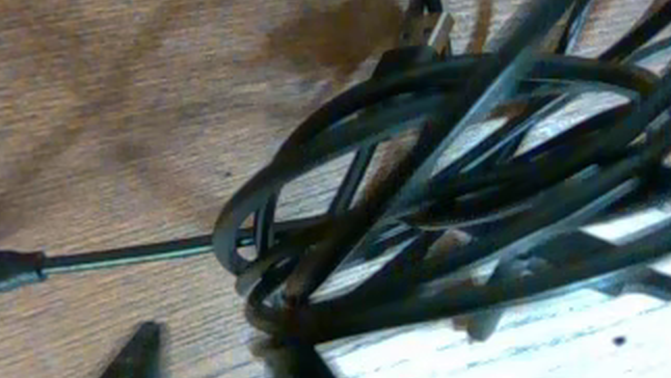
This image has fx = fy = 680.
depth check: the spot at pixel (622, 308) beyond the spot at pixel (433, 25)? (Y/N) Y
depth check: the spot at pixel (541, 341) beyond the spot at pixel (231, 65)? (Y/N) Y
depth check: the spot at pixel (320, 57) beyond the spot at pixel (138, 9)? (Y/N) Y
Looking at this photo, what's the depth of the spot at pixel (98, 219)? 0.149 metres
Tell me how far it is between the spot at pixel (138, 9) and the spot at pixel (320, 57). 0.045 metres
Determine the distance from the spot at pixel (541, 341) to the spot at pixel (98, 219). 0.144 metres
